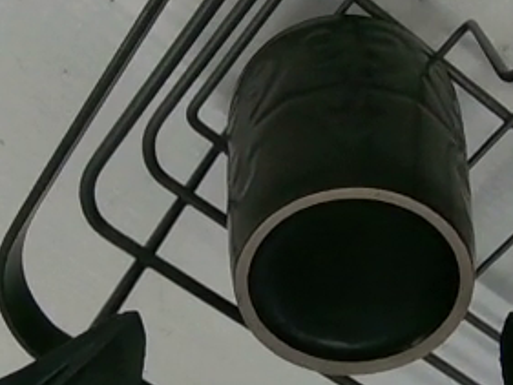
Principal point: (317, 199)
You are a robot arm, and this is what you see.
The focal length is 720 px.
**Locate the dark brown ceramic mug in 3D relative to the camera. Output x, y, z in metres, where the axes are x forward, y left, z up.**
(0.141, -0.006, 0.005)

